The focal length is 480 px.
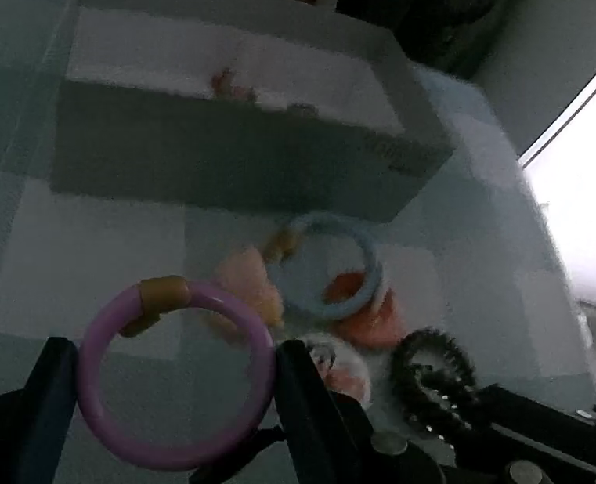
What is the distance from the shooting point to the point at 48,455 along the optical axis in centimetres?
7.9

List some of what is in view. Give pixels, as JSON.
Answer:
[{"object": "purple ring", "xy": [175, 379]}]

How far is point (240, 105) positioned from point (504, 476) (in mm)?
142

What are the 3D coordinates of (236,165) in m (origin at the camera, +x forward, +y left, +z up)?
(0.195, 0.025, 0.031)

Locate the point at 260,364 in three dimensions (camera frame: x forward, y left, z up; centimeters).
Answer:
(11.8, 0.9, -3.1)

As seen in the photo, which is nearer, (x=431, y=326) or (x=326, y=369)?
(x=326, y=369)

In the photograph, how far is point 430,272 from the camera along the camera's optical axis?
0.26 meters

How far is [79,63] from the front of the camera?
0.733ft

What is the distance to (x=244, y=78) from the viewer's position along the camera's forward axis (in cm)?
26.1

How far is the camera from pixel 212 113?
167 mm

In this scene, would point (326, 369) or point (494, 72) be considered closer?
point (326, 369)

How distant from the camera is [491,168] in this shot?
34.8 cm

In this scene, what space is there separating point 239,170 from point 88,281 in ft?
0.25

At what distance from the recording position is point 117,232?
7.28 inches

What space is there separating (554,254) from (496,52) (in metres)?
0.34

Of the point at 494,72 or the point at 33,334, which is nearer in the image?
the point at 33,334

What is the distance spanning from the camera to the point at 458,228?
11.31 inches
